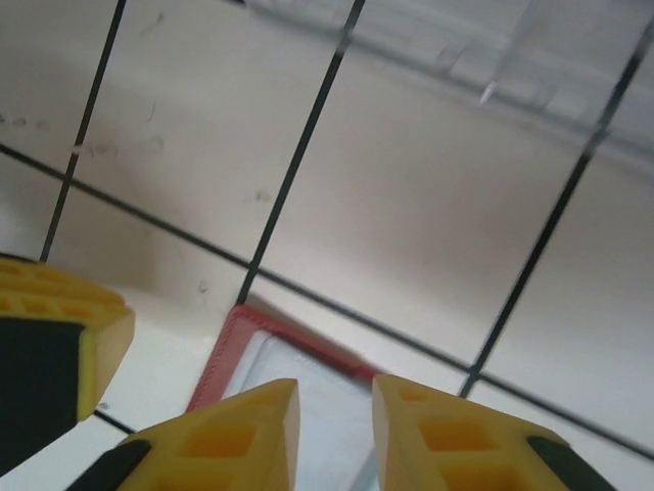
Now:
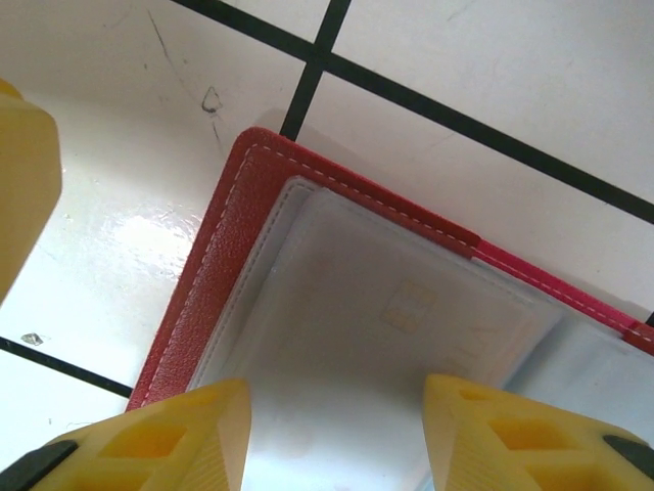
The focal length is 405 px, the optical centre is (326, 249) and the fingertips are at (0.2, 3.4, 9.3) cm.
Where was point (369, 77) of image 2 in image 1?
[278, 277]
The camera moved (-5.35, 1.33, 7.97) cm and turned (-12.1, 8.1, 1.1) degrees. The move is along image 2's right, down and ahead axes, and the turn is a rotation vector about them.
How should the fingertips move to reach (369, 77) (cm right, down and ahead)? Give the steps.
In image 1: (278, 277)
Lens distortion: small
With the camera's turn undone = (278, 277) rotated by (12.1, -8.1, -1.1) degrees = (217, 192)
Parallax in x = 217 - 369 = -152 px
Pixels from centre = 217 - 326 = -109 px
Depth = (focal length · move right - pixels from centre · move ahead) / parallax = (405 · (-5.35) - (-109) · 7.97) / (-152) = (-2166.75 - (-868.73)) / (-152) = -1298.02 / (-152) = 8.5 cm
Right of the camera = (x - centre x) · depth / focal length = (369 - 326) · 8.5 / 405 = 0.9 cm
Down from the camera = (y - centre y) · depth / focal length = (77 - 249) · 8.5 / 405 = -3.6 cm
From the fingertips = (right, down, depth) - fingertips = (0.9, -3.6, 8.5) - (0.2, 3.4, 9.3) = (0.7, -7.0, -0.8) cm
Between the fingers? no
